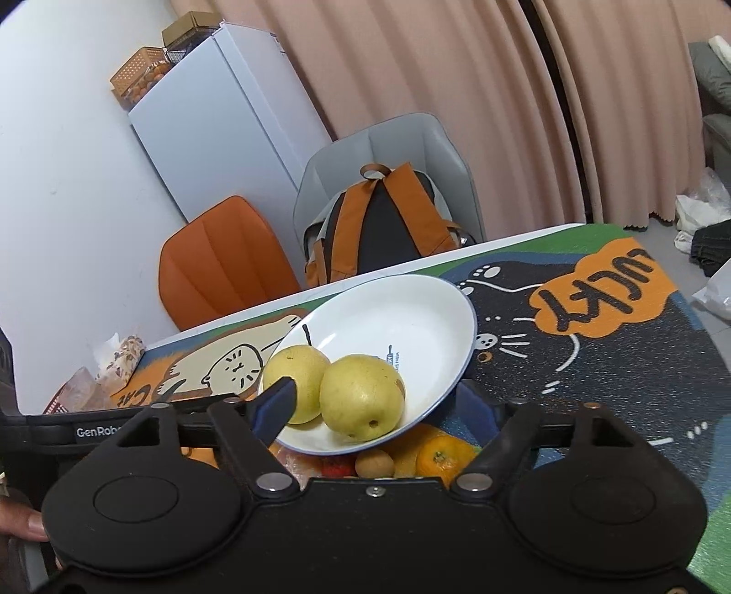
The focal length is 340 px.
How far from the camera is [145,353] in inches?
25.79

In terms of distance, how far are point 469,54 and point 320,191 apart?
87.4cm

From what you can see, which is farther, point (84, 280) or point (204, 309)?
point (204, 309)

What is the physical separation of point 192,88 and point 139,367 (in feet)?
2.892

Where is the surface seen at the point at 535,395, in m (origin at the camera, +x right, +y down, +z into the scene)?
(0.114, 0.067, 0.218)

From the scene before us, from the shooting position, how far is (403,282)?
0.342 m

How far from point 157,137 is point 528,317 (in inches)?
50.86

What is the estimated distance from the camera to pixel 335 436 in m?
0.239

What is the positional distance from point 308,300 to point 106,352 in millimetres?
527

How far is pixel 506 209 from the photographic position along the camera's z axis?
1381 mm

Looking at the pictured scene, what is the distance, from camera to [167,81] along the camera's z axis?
813mm

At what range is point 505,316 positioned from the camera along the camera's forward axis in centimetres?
29.5

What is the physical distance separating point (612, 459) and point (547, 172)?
4.897 ft

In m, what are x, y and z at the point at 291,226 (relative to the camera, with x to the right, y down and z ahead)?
(-0.282, -0.253, 1.103)

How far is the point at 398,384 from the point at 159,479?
18.1 centimetres

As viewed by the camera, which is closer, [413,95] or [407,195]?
[407,195]

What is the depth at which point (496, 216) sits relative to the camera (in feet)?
4.624

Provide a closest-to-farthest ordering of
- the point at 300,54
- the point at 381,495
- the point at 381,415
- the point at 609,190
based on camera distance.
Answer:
the point at 381,495 → the point at 381,415 → the point at 300,54 → the point at 609,190

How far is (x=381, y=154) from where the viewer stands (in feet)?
2.521

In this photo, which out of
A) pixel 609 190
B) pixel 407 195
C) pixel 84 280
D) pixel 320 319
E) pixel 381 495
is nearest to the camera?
pixel 381 495

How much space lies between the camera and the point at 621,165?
1130 millimetres

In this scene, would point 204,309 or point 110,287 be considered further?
point 204,309

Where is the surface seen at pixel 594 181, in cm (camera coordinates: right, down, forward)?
(96.4, -52.8, 120.4)
